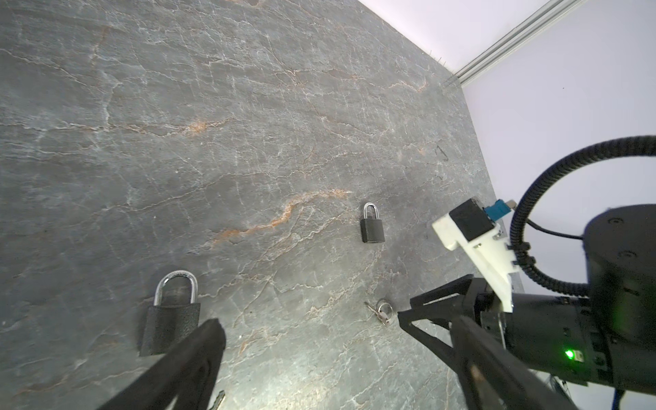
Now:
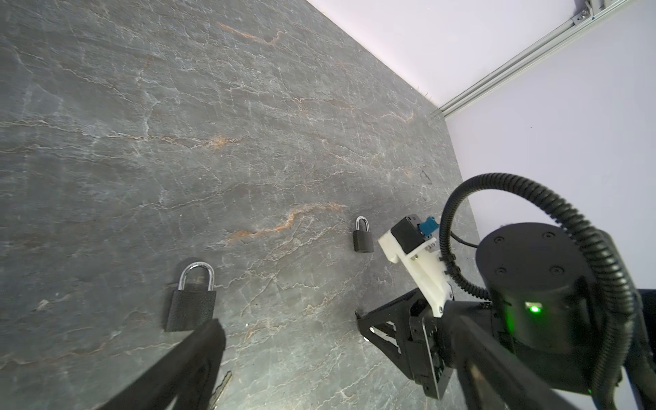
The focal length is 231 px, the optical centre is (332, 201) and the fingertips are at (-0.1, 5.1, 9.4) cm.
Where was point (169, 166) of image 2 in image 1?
[137, 160]
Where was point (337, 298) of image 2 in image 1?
[344, 297]
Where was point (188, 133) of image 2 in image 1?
[158, 118]
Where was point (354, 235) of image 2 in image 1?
[362, 224]
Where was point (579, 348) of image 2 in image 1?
out of view
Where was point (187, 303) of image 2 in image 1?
[165, 320]
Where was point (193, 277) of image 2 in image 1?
[173, 289]
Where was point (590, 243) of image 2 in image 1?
out of view
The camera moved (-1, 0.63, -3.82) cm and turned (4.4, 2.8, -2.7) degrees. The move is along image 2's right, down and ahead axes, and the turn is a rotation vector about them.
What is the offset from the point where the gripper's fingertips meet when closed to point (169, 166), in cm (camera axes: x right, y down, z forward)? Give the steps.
Match in image 1: (137, 160)
Lens distortion: small
Corrected for the turn = (137, 160) rotated by (-4.4, -2.8, 2.7) degrees = (121, 167)
Disparity in x = 121 - 169 = -48 px
Pixels from centre = 121 - 332 = -211 px
Depth = (focal length * move right - pixels from centre * move ahead) / disparity = (231 * (-1) - (-211) * (-3.82)) / (-48) = (-231 - 806.02) / (-48) = -1037.02 / (-48) = 21.6 cm
Right of the camera: about -15.3 cm
Down from the camera: about -3.1 cm
From the fingertips = (right, down, depth) - fingertips = (-15.3, -3.1, 21.6) - (-0.1, 5.1, 9.4) = (-15.2, -8.2, 12.2) cm
Between the fingers? no
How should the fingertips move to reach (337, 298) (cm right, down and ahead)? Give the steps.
Match in image 1: (344, 297)
Lens distortion: small
Corrected for the turn = (344, 297) rotated by (-4.4, -2.8, 2.7) degrees = (328, 319)
Disparity in y = 319 - 298 = 21 px
Pixels from centre = 319 - 201 = 118 px
Depth = (focal length * move down - pixels from centre * move ahead) / disparity = (231 * 0.63 - 118 * (-3.82)) / 21 = (145.53 - (-450.76)) / 21 = 596.29 / 21 = 28.4 cm
Right of the camera: about 0.6 cm
Down from the camera: about 11.2 cm
From the fingertips = (right, down, depth) - fingertips = (0.6, 11.2, 28.4) - (-0.1, 5.1, 9.4) = (0.7, 6.1, 19.0) cm
Between the fingers? no
